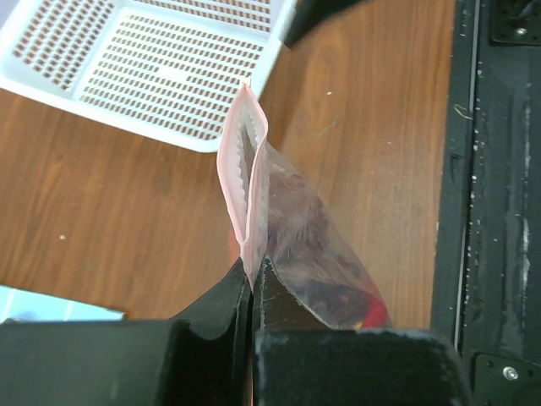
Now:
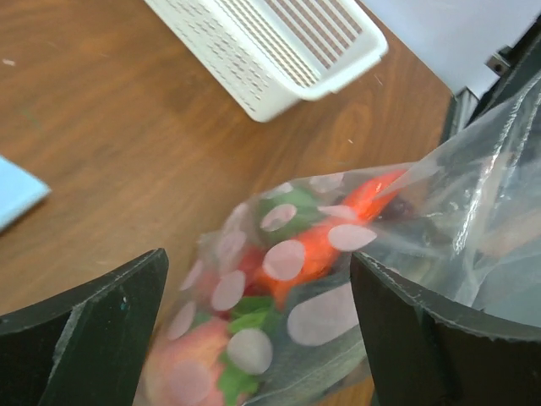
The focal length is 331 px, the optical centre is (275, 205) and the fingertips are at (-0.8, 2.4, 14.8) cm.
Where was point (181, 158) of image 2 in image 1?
[187, 229]
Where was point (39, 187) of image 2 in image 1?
[116, 316]
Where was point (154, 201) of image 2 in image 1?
[185, 276]
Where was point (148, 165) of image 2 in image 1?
[169, 251]
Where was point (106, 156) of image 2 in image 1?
[142, 263]
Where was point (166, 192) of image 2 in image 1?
[189, 264]
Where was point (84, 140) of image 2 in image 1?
[125, 261]
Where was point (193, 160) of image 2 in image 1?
[196, 224]
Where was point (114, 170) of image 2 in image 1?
[151, 270]
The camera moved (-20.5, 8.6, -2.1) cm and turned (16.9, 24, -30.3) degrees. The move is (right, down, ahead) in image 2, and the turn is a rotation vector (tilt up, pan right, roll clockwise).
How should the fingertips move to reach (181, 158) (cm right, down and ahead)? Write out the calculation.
Same point in image 1: (187, 229)
Lens distortion: small
Without the rotation = (187, 229) rotated by (-16.9, -24, 30.3) degrees = (-26, 239)
Disparity in x = -26 - 181 = -207 px
Pixels from centre = -26 - 275 = -301 px
Depth = (focal length * move right - pixels from centre * move ahead) / disparity = (331 * (-20.5) - (-301) * (-2.1)) / (-207) = (-6785.5 - 632.1) / (-207) = -7417.6 / (-207) = 35.8 cm
Right of the camera = (x - centre x) * depth / focal length = (181 - 275) * 35.8 / 331 = -10.2 cm
Down from the camera = (y - centre y) * depth / focal length = (158 - 205) * 35.8 / 331 = -5.1 cm
From the fingertips = (right, down, depth) - fingertips = (-10.2, -5.1, 35.8) - (-0.8, 2.4, 14.8) = (-9.4, -7.5, 21.0) cm
Would the fingertips close on that exact spot? no
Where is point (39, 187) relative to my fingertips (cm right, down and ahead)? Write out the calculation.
Same point in image 1: (116, 316)
Lens distortion: small
Without the rotation = (116, 316) rotated by (-16.9, -24, 30.3) degrees = (-262, 304)
Disparity in x = -262 - 39 = -301 px
Pixels from centre = -262 - 275 = -537 px
Depth = (focal length * move right - pixels from centre * move ahead) / disparity = (331 * (-20.5) - (-537) * (-2.1)) / (-301) = (-6785.5 - 1127.7) / (-301) = -7913.2 / (-301) = 26.3 cm
Right of the camera ~ -19.1 cm
Down from the camera ~ -1.5 cm
From the fingertips = (right, down, depth) - fingertips = (-19.1, -1.5, 26.3) - (-0.8, 2.4, 14.8) = (-18.3, -3.9, 11.5) cm
Would the fingertips close on that exact spot? no
